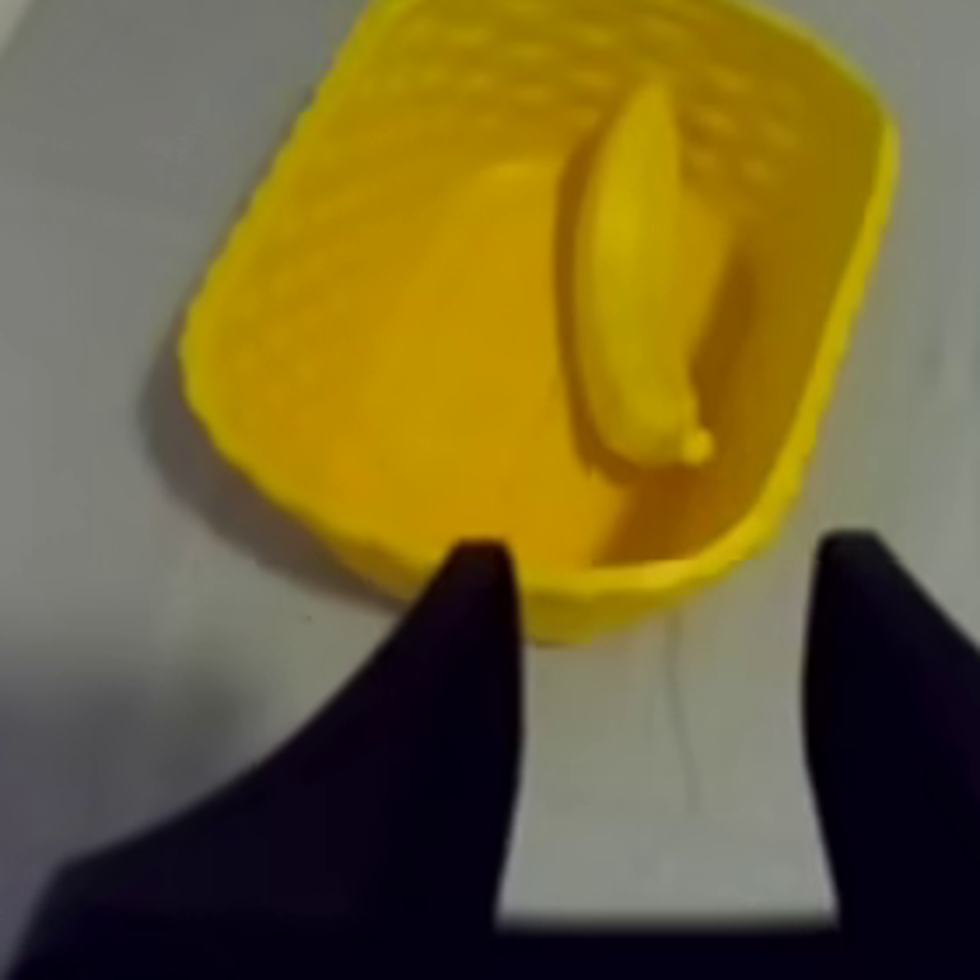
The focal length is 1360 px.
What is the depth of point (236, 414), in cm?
40.8
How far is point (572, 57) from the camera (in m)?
0.522
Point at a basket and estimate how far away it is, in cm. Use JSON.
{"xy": [341, 344], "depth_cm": 49.8}
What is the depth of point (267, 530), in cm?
49.5
